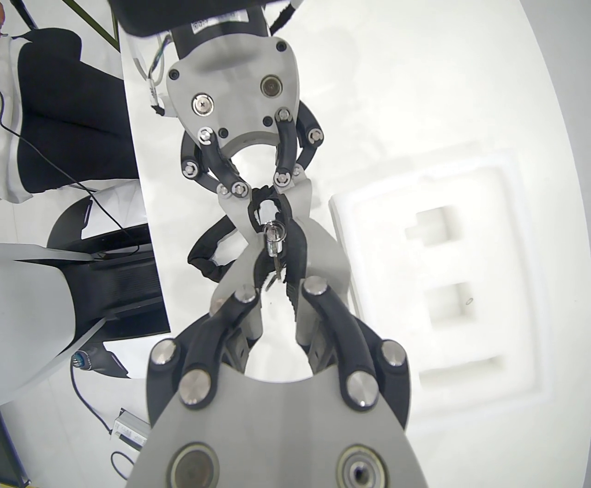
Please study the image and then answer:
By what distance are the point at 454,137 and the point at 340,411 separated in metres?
0.336

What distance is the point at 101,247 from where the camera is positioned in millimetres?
659

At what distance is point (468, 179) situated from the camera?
0.760 feet

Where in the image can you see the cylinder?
[274, 237]

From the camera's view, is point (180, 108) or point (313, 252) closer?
point (313, 252)

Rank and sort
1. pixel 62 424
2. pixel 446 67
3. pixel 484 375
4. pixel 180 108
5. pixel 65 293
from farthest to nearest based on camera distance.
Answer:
pixel 62 424 → pixel 65 293 → pixel 446 67 → pixel 484 375 → pixel 180 108

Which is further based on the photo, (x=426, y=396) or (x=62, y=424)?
(x=62, y=424)

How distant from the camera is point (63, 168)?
49.6 cm

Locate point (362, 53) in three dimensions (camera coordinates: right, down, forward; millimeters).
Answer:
(101, -243, 281)

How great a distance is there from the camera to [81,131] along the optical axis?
504mm

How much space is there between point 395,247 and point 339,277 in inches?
7.67

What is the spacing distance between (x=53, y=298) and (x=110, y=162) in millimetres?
368

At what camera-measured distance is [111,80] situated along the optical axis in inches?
20.24

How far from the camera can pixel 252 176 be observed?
1.019ft

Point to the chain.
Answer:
[208, 259]

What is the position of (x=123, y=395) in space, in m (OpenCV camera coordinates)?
(-0.781, 0.766, 0.983)

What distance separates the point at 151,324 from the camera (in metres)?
0.627

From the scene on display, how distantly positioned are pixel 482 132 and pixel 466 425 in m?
0.393

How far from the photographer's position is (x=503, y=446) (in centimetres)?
25.9

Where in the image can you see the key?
(277, 269)
